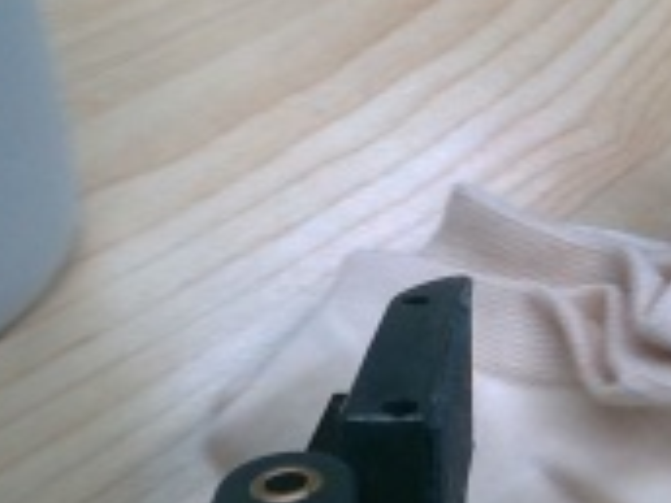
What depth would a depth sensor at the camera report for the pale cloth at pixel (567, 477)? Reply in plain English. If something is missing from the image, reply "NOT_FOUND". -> It's 14.2cm away.
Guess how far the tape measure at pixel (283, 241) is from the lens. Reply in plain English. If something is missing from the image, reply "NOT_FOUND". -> NOT_FOUND
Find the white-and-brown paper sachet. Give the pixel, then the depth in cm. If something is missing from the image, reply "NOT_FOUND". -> NOT_FOUND
